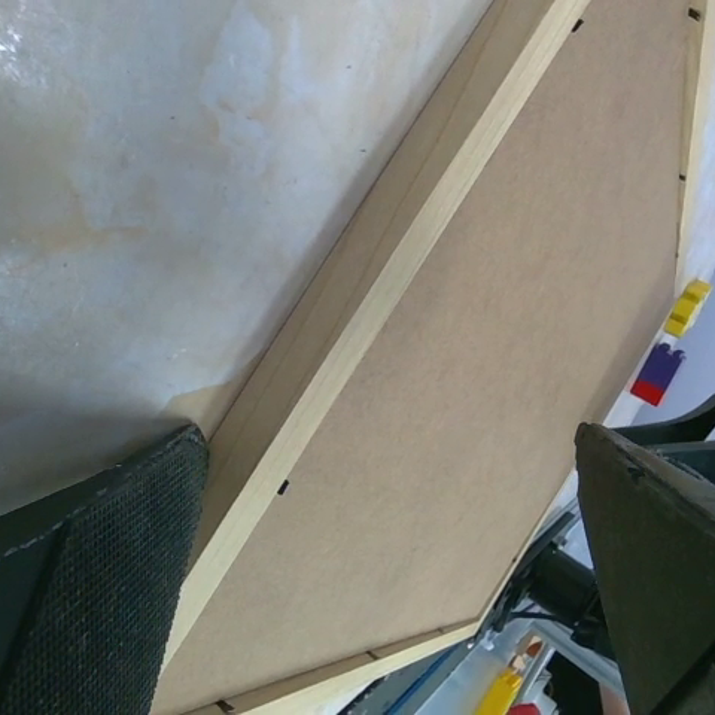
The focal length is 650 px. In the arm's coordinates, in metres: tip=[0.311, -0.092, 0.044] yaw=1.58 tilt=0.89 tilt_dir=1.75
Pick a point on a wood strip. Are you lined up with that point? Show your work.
Wood strip: at (422, 185)
Going straight down, the gripper lands at: (322, 400)
Error right in the image ≈ 0.039 m
Error up in the image ≈ 0.042 m
Image right, in the arm's axes = (cos(yaw), sin(yaw)) = (cos(1.58), sin(1.58)) = (-0.009, 1.000)
Image up, in the arm's axes = (-sin(yaw), cos(yaw)) = (-1.000, -0.009)
Move = error right * image right + error up * image up = 0.039 * (-0.009, 1.000) + 0.042 * (-1.000, -0.009) = (-0.042, 0.039) m
Target = tip + move = (0.311, -0.092) + (-0.042, 0.039) = (0.269, -0.053) m
Distance to move = sqrt((-0.042)^2 + 0.039^2) = 0.057 m
Lined up (within 0.02 m)? 0.057 >= 0.02, so no
